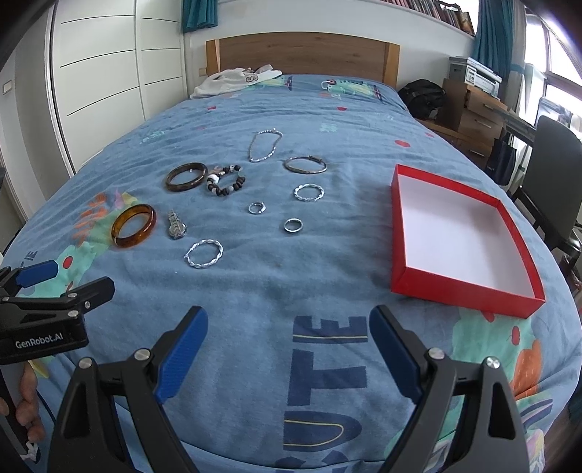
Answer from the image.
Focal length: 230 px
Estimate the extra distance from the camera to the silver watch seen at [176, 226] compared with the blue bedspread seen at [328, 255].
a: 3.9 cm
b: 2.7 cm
a: 3.9 cm
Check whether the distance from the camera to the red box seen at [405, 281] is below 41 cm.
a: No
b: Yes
b: Yes
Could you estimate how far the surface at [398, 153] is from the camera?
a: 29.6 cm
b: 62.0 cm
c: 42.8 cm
c: 42.8 cm
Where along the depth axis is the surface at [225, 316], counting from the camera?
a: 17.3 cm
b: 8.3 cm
a: 17.3 cm
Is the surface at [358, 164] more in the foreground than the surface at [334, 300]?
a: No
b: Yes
a: No
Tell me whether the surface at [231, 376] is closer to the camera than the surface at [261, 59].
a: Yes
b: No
a: Yes
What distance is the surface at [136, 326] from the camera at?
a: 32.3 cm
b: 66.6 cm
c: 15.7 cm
c: 15.7 cm
